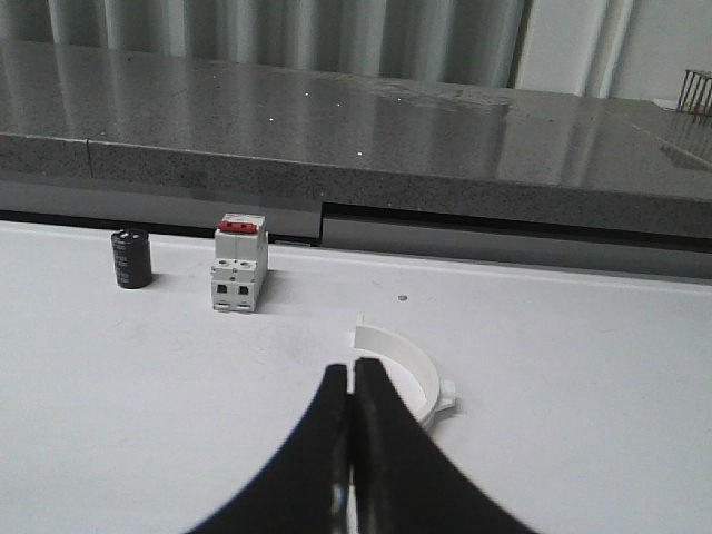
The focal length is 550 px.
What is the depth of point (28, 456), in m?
0.319
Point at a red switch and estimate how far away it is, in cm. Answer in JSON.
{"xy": [237, 261], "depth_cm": 45.7}
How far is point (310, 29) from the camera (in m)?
1.023
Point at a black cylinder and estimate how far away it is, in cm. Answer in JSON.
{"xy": [132, 257], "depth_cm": 46.9}
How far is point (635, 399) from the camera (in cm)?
41.0
